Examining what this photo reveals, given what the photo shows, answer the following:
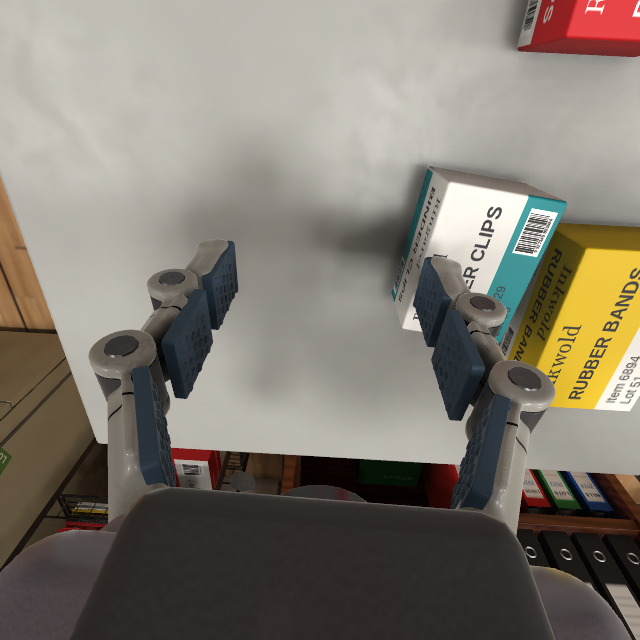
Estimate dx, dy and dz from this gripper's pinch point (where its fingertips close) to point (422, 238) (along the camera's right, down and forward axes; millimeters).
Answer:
(44, -26, 32)

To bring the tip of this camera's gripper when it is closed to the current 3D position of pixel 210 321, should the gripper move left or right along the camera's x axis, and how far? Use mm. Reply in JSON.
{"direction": "left", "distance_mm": 41}

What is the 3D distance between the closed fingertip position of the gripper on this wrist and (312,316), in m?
0.088

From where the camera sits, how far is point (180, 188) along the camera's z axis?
192mm

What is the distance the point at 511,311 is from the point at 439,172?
0.236 ft

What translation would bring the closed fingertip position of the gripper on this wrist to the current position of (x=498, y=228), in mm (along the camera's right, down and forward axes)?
(72, -27, 17)

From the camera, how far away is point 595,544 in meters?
0.882

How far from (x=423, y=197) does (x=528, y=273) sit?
59 mm

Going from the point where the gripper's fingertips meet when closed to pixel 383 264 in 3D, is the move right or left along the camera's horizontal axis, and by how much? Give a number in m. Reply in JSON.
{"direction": "right", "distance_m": 0.033}

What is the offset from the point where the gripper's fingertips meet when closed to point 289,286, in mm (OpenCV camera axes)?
(-20, -9, 78)

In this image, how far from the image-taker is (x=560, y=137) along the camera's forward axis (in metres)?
0.174

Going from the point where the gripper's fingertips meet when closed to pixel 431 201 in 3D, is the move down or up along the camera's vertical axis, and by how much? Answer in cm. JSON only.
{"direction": "up", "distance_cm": 4.2}

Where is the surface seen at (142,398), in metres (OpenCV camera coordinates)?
(-0.038, 0.017, 0.081)

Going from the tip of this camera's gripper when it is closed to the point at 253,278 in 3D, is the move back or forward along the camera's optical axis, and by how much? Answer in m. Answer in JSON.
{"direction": "forward", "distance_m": 0.076}

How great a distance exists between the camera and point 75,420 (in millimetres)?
1140

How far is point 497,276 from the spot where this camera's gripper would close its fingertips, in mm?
82

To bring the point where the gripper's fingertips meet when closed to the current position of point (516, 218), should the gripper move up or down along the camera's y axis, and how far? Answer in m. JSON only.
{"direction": "up", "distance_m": 0.031}

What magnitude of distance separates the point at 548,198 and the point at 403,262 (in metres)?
0.070

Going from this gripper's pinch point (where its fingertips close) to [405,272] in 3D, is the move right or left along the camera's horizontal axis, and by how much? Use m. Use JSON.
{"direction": "right", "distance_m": 0.041}

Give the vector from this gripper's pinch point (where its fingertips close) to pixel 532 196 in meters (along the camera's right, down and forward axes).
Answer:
(0.082, -0.039, 0.011)
